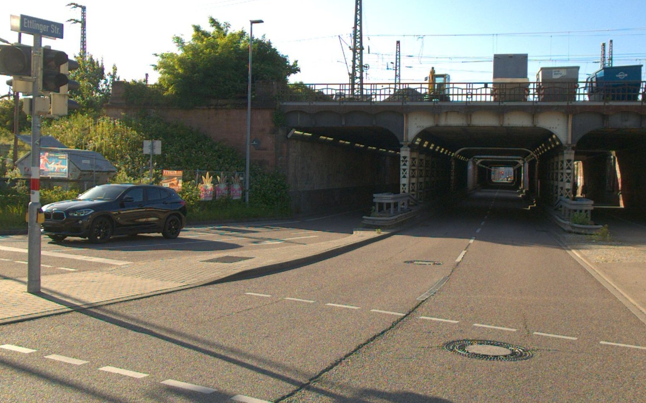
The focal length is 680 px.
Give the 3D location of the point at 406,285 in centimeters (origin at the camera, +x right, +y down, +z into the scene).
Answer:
(135, 130, 1103)

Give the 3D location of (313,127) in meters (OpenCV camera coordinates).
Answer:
(-0.47, -3.70, 35.23)

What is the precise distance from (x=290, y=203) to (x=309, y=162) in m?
5.33

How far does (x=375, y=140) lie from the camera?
48992mm

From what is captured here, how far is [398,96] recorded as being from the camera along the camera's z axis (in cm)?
3348

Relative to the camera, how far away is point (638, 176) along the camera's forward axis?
4715cm

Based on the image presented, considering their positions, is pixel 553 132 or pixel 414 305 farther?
pixel 553 132

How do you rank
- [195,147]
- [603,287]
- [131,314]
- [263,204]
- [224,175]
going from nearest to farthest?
1. [131,314]
2. [603,287]
3. [224,175]
4. [263,204]
5. [195,147]

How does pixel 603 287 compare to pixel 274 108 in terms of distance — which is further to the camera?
pixel 274 108

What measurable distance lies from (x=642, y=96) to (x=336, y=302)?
1042 inches

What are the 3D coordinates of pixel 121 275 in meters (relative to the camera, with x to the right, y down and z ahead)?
(-3.32, 1.17, 11.23)

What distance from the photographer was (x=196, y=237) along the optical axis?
68.5ft

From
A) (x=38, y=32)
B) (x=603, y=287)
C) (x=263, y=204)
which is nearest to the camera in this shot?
(x=38, y=32)

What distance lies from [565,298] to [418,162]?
30404 mm

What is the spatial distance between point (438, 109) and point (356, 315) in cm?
2593

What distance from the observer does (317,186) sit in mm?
41079

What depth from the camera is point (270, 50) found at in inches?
1477

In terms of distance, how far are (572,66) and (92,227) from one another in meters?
24.6

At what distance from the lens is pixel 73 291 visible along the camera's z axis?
9.57 meters

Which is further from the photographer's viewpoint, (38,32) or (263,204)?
(263,204)

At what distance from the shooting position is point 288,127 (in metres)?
35.4

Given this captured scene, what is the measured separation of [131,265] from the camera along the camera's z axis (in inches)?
487

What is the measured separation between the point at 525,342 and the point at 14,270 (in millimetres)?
8730
